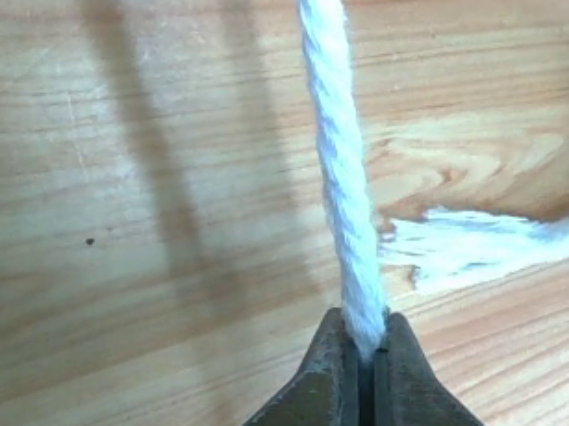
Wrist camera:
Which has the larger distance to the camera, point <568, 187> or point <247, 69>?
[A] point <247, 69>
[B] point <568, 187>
[B]
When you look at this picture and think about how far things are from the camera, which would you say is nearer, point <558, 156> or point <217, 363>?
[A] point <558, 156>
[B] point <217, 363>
[B]
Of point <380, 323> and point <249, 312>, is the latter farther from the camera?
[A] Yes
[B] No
[A]
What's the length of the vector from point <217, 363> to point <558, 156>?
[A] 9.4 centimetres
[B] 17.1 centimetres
[A]
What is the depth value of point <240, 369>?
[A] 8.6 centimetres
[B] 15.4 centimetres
[B]
